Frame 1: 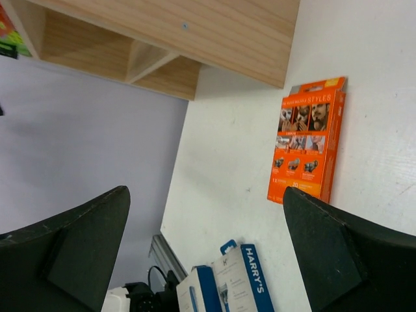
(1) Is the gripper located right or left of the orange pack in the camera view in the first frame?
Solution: left
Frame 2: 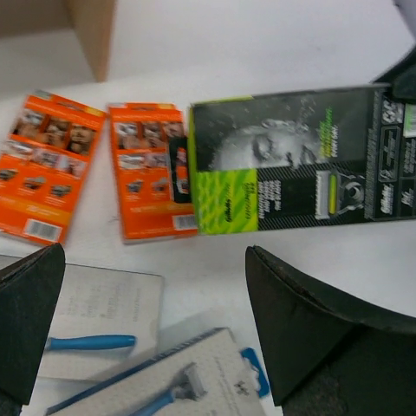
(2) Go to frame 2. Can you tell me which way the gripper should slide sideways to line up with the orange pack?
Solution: left
